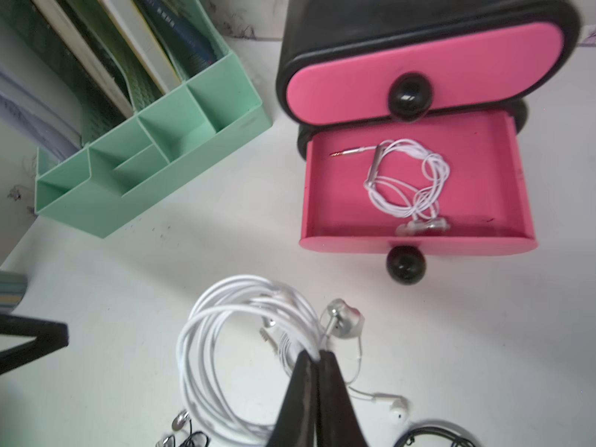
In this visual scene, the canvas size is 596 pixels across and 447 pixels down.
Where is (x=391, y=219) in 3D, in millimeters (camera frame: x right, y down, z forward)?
(85, -3, 224)

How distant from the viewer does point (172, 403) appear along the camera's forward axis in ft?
0.936

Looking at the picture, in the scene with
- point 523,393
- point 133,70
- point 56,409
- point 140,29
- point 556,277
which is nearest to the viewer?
point 523,393

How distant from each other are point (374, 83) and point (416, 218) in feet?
0.355

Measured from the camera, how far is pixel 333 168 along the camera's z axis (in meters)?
0.256

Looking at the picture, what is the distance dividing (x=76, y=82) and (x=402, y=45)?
501mm

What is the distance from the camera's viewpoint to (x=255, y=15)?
0.522 metres

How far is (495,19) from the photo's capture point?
13.8 centimetres

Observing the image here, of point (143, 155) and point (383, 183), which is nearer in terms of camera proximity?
point (383, 183)

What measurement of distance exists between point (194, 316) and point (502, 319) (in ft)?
0.895

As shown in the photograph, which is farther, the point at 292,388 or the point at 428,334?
the point at 428,334

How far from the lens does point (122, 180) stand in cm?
38.5

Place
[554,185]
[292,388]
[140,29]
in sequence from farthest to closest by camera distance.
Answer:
[140,29] → [554,185] → [292,388]

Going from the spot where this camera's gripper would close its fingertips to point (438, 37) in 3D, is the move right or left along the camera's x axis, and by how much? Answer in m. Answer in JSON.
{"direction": "right", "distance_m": 0.081}

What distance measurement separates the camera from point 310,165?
23.4 centimetres

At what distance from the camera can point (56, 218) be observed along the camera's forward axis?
13.84 inches

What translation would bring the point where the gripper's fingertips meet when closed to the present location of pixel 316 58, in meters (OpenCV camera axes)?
(0.007, -0.153, 0.072)

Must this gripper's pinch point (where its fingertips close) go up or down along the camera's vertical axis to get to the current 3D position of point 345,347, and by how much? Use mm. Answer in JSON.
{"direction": "down", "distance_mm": 70}

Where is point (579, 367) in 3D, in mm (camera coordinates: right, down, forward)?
(242, 115, 202)

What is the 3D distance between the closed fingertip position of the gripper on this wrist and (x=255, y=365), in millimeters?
210

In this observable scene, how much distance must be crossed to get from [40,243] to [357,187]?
1.772ft

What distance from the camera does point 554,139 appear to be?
28.2cm

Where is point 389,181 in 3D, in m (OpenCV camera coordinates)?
(0.089, -0.037, 0.238)

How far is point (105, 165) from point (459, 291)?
47.7cm

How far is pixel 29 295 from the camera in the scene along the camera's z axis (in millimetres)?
408

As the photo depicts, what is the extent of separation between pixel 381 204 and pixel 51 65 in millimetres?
511

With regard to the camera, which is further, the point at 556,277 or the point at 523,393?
the point at 556,277
